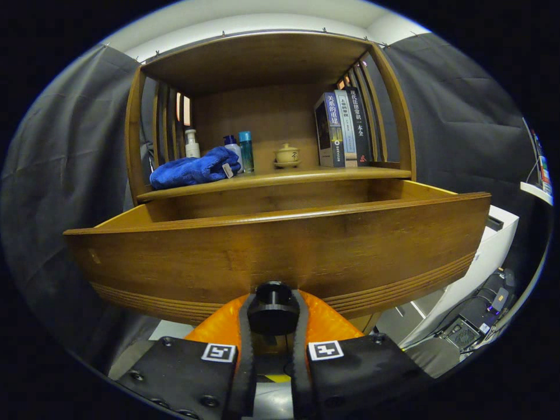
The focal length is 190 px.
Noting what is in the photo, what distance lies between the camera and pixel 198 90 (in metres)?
0.525

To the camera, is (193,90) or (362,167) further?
(193,90)

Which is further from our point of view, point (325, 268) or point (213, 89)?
point (213, 89)

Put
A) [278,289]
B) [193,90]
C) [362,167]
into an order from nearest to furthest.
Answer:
[278,289], [362,167], [193,90]

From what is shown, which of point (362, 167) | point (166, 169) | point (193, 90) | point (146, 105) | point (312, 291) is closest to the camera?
point (312, 291)

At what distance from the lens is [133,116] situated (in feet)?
0.906

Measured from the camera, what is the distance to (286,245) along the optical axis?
0.445 ft

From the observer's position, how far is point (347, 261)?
0.469 feet

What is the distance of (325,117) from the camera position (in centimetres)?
47.7

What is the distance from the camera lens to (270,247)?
0.135 meters

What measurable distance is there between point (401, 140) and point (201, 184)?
42.3 cm

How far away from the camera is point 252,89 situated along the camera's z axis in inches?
23.18

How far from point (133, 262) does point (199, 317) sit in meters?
0.089

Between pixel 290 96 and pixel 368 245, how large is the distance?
697mm

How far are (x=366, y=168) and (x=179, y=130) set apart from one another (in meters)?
0.566

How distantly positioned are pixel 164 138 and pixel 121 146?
28.44 inches

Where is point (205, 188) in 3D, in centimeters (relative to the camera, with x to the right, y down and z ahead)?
(-13.4, -4.6, 32.4)

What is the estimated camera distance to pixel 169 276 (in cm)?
14.1

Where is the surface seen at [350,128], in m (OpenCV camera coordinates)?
(0.194, -0.258, 0.453)

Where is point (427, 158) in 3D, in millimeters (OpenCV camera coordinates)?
(1016, -420, 973)

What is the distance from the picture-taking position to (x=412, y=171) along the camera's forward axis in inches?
12.14

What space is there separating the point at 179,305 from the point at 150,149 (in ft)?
4.301

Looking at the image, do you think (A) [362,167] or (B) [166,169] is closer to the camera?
(B) [166,169]
